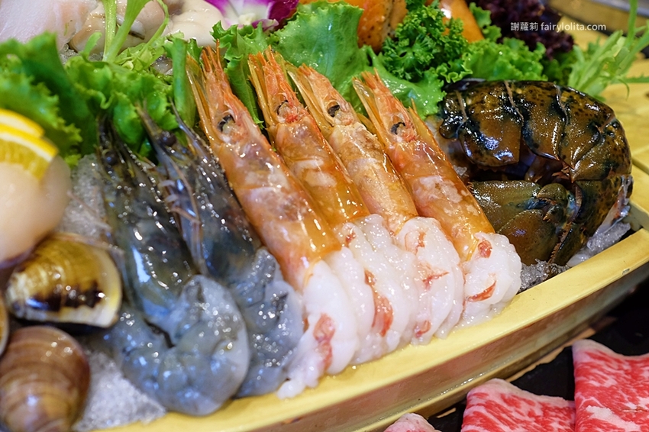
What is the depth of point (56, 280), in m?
0.247
